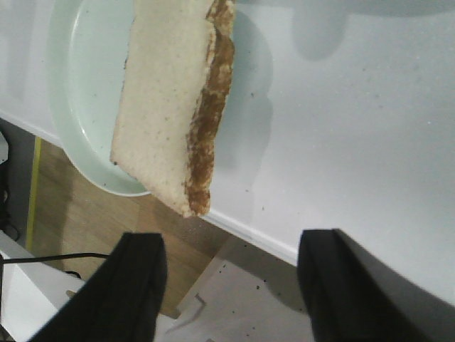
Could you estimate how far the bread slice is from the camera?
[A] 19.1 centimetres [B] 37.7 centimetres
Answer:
[A]
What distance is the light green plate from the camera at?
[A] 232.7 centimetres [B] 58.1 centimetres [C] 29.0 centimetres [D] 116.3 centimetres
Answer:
[C]
